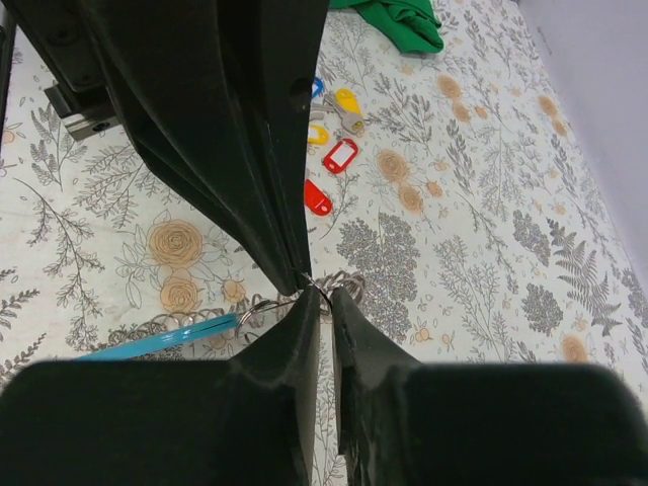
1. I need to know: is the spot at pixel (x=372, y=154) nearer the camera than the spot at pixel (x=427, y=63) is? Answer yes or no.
yes
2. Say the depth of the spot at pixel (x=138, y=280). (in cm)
27.9 cm
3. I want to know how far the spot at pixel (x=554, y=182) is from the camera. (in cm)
53.9 cm
